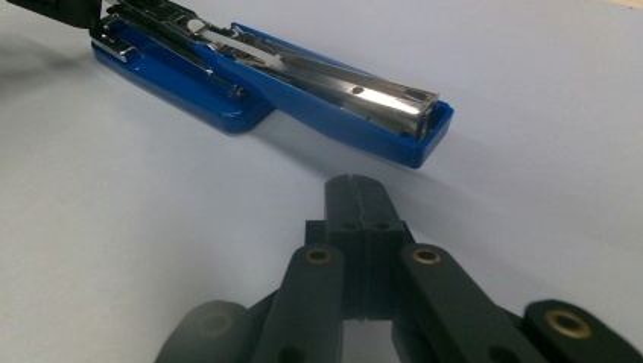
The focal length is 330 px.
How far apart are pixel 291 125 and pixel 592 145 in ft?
0.442

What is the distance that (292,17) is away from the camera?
0.723 ft

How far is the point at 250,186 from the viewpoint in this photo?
5.53 inches

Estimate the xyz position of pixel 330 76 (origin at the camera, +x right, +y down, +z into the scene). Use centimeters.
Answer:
(0.3, -3.9, 12.4)

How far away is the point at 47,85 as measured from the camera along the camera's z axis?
19.1 centimetres

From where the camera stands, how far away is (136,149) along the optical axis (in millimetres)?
157

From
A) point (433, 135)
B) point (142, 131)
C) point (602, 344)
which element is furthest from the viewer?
point (142, 131)

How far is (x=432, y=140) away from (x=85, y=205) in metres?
0.141

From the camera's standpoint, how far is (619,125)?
0.149 meters

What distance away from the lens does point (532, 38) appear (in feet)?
0.627

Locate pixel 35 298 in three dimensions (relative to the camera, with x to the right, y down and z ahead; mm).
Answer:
(-102, 42, 117)

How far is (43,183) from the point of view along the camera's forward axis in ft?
0.485

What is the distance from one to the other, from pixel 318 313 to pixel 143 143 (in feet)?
0.464

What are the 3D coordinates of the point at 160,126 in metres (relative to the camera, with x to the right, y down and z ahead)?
(-0.081, -0.027, 0.165)

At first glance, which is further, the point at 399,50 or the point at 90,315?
the point at 399,50

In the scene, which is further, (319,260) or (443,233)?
(443,233)

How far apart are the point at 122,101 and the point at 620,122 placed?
9.73 inches

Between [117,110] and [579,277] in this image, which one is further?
[117,110]

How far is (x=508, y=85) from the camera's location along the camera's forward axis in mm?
169

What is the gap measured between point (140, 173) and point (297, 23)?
13.8 cm

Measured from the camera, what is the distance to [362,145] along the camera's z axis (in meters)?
0.119

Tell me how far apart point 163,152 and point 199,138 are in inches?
0.70

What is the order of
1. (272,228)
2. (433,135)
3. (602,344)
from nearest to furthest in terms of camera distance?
(602,344) → (433,135) → (272,228)
